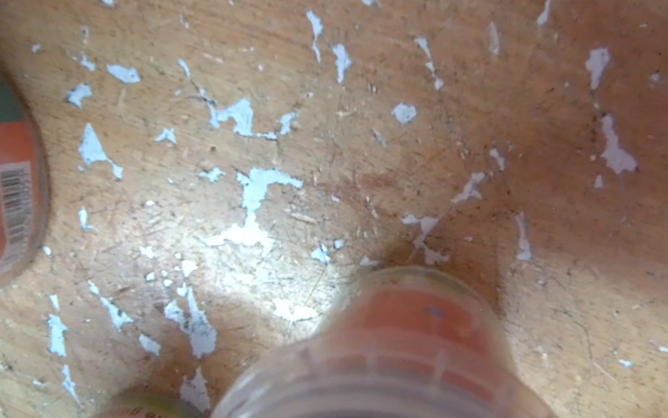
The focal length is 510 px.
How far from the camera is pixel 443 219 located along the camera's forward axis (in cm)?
14.4

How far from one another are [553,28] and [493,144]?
0.031 meters

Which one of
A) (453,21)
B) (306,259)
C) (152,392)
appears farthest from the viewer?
(152,392)

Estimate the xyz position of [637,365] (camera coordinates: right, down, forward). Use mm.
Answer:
(91, 44, 142)

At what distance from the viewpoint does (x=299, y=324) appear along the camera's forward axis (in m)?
0.160

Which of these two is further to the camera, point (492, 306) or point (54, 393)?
point (54, 393)

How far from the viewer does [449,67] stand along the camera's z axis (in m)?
0.135

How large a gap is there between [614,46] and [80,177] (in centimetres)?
15.7

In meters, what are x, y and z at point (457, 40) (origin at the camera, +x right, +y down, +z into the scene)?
(0.033, -0.042, 0.133)

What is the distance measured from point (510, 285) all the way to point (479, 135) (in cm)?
4.2

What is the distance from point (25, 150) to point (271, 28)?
80mm

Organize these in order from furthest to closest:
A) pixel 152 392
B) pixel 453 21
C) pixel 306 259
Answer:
1. pixel 152 392
2. pixel 306 259
3. pixel 453 21

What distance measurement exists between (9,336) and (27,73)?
0.083 m

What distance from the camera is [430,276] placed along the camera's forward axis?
14.6 centimetres

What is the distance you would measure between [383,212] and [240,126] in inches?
1.86

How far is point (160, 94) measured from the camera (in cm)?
15.3

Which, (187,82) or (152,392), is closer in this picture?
(187,82)

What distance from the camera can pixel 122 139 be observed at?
15.8cm

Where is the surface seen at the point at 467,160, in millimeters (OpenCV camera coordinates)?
(38, -13, 139)

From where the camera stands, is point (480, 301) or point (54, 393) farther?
point (54, 393)

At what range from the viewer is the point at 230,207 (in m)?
0.156

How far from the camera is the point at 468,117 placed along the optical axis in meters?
0.137

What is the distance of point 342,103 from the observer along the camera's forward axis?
0.469 ft
